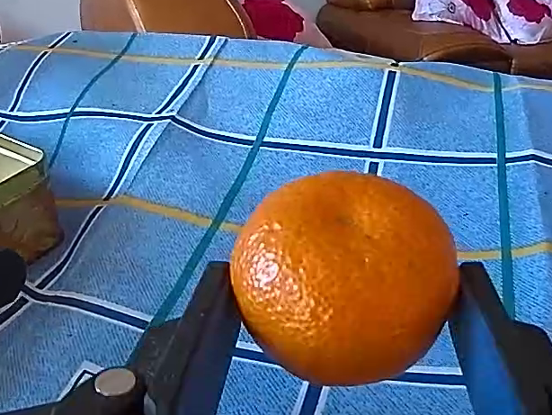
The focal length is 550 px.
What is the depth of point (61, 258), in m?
0.27
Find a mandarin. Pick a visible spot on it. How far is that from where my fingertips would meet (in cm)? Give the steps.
Where the fingertips would meet: at (345, 285), depth ~ 12.9 cm
Mandarin: at (342, 266), depth ~ 9.7 cm
Forward = object depth - fingertip depth = 9.7 - 12.9 = -3.2 cm
Right of the fingertips ~ -0.1 cm
Down from the fingertips ~ -1.2 cm
Total distance = sqrt(forward**2 + right**2 + down**2) = sqrt((-3.2)**2 + (-0.1)**2 + (-1.2)**2) = 3.4 cm
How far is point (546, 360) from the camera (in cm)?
7.8
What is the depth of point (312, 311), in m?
0.09
